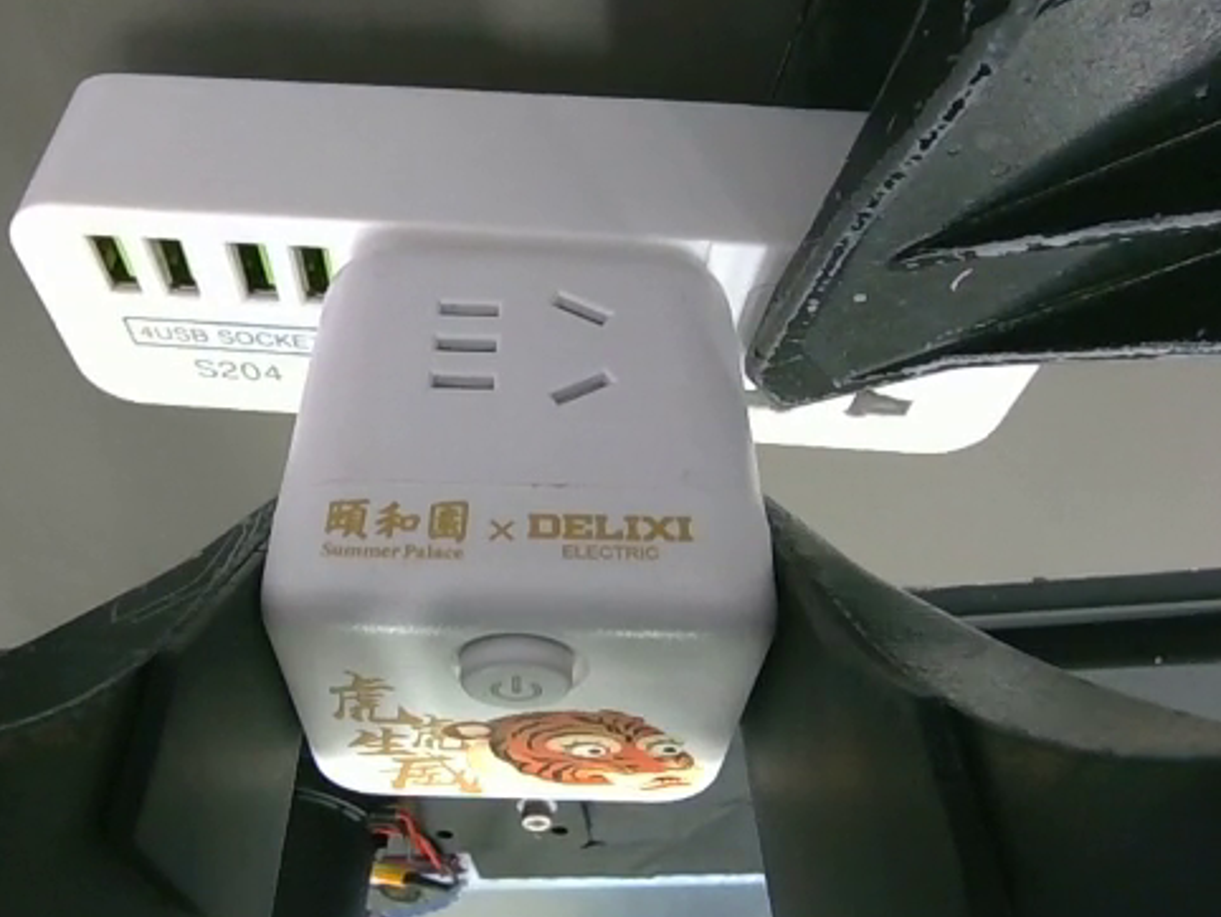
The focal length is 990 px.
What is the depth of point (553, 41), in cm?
16.9
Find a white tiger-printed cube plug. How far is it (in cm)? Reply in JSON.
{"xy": [520, 604], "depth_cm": 10.9}
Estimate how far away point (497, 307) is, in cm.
13.1
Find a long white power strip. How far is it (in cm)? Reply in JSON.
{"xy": [188, 224], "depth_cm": 14.3}
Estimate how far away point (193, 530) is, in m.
0.261
